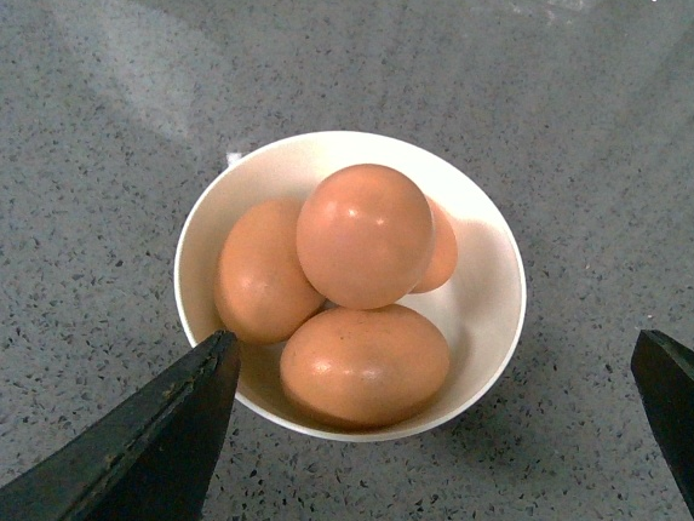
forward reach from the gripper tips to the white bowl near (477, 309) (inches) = 3
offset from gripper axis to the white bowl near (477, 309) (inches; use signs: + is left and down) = (-1, 2)
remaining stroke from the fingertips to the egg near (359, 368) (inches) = 1
